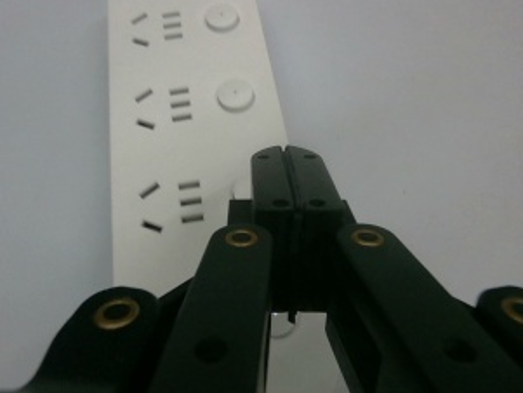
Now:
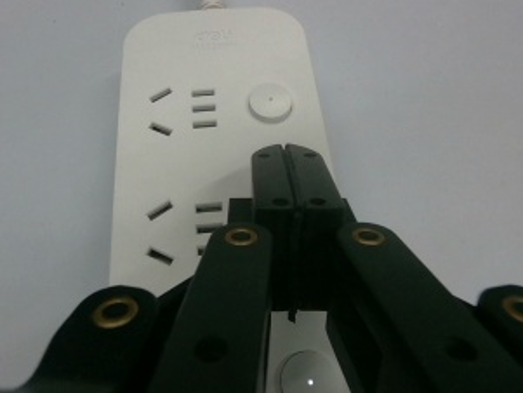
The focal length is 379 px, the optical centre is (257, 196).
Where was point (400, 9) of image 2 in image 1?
out of view
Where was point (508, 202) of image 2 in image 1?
[417, 92]
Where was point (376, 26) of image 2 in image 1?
out of view
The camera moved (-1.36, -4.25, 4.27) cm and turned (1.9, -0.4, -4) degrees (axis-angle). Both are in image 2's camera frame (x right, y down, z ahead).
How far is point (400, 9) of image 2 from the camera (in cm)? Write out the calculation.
In image 1: out of view, so can't triangulate
Estimated depth ≈ 19.1 cm
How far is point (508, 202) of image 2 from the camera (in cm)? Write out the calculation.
In image 1: (417, 92)
Lens distortion: small
Without the rotation = (417, 92) rotated by (-1.9, 0.4, 4) degrees = (425, 116)
Shift in y = 116 - 202 = -86 px
Pixels from centre = 116 - 196 = -80 px
Depth = (focal length * move down - pixels from centre * move ahead) / shift = (379 * (-4.25) - (-80) * 4.27) / (-86) = (-1610.75 - (-341.6)) / (-86) = -1269.15 / (-86) = 14.8 cm
